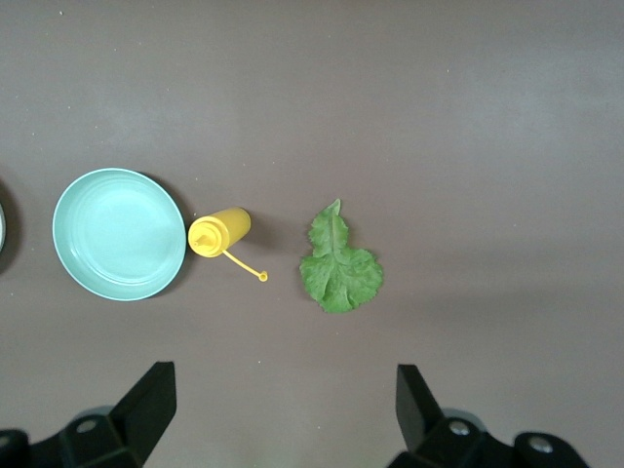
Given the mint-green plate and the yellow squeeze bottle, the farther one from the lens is the mint-green plate.
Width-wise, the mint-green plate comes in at 20 cm.
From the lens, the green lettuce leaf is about 56 cm away.
